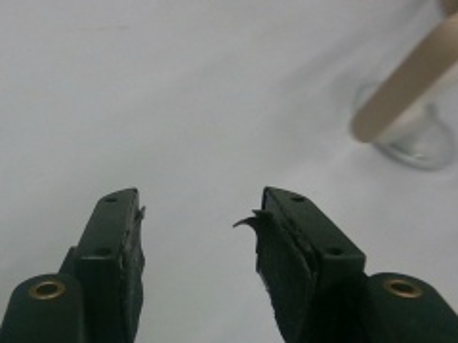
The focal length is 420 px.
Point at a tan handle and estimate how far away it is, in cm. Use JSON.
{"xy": [457, 35], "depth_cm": 15.0}
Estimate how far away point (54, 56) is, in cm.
24.1
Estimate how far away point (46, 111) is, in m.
0.222
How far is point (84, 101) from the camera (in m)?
0.230
